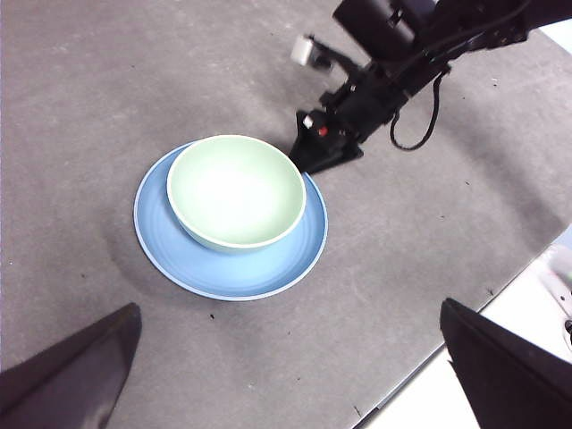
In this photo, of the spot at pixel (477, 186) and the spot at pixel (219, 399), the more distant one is the spot at pixel (477, 186).
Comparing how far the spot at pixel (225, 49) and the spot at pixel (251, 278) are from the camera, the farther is the spot at pixel (225, 49).
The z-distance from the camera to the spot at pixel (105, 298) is 37.3 centimetres.
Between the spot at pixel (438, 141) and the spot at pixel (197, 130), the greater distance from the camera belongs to the spot at pixel (438, 141).
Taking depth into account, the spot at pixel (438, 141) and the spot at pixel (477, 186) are 8.6 centimetres apart.
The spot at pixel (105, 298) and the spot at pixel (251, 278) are 13.5 centimetres apart.
